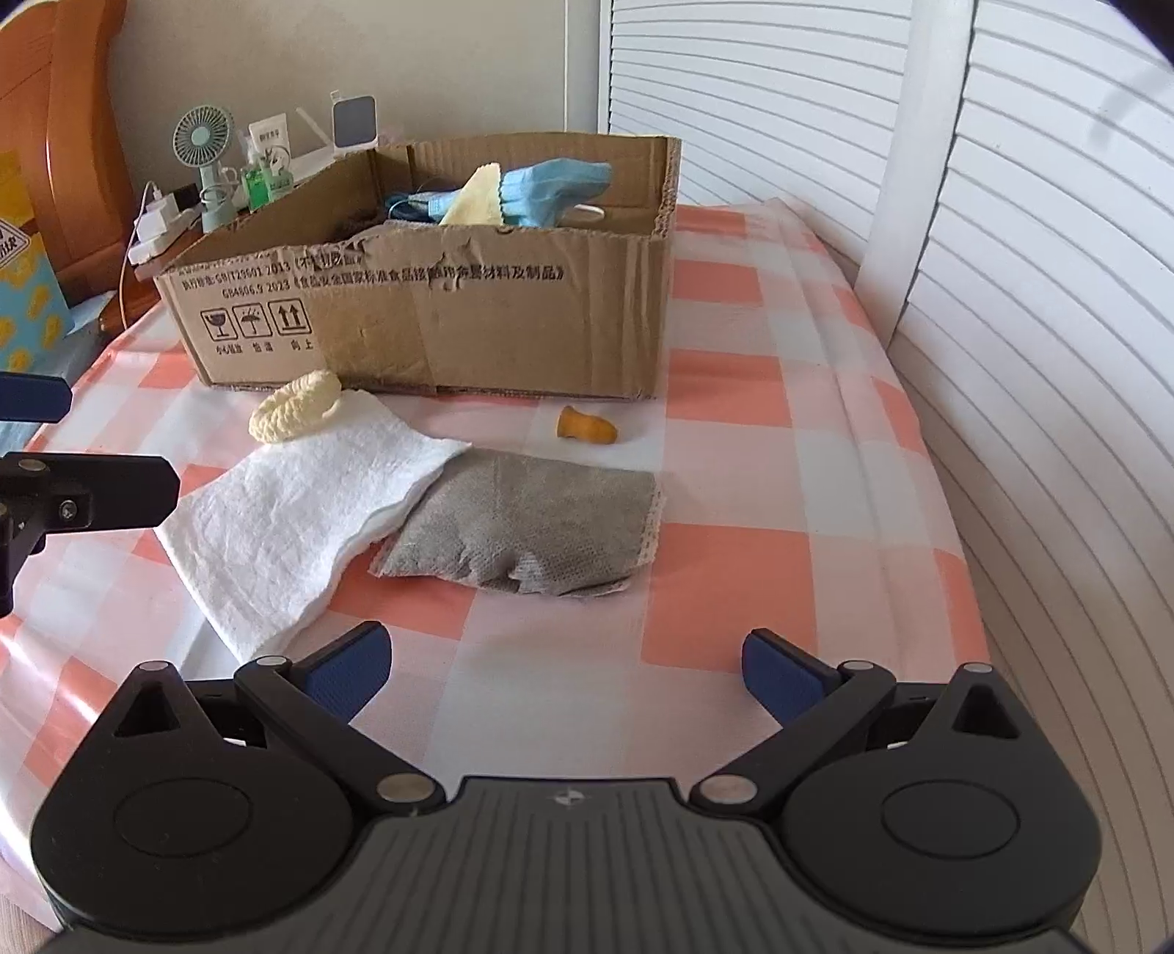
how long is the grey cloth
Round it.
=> Around 8 centimeters.
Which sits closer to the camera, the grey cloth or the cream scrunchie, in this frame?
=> The grey cloth.
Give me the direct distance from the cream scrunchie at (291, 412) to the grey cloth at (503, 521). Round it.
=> Around 11 centimeters.
